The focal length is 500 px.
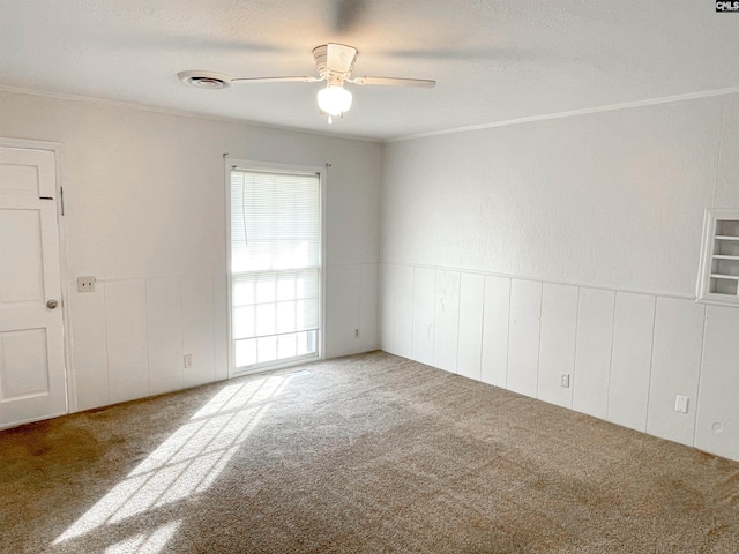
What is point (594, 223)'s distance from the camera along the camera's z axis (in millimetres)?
4008

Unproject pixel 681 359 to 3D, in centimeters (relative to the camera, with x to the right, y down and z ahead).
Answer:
(222, 59, 354)

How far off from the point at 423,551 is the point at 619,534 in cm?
102

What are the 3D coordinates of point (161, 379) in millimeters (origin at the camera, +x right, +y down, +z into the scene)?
(-1852, 908, 4434)

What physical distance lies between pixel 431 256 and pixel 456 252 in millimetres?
357

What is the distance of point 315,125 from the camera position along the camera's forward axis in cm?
483

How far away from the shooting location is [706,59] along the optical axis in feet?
8.78

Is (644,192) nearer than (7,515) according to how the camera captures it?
No

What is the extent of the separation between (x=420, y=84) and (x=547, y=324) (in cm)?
260

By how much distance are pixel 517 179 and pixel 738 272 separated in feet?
6.03

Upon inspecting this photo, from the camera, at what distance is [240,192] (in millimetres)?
4781

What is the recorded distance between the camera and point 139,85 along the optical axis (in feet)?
11.4

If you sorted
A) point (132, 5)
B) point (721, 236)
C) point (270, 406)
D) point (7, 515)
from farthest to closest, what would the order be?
1. point (270, 406)
2. point (721, 236)
3. point (7, 515)
4. point (132, 5)

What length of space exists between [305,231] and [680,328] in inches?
137

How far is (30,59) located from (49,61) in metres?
0.09

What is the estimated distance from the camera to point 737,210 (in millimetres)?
3240

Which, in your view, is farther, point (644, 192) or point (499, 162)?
point (499, 162)

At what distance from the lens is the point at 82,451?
3.34 metres

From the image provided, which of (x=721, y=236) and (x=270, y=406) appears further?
(x=270, y=406)

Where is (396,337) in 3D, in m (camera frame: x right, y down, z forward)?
(0.32, 0.71, 5.88)

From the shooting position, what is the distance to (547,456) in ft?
11.1

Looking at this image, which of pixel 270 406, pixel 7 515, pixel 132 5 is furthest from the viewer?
pixel 270 406

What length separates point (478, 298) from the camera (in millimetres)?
4910
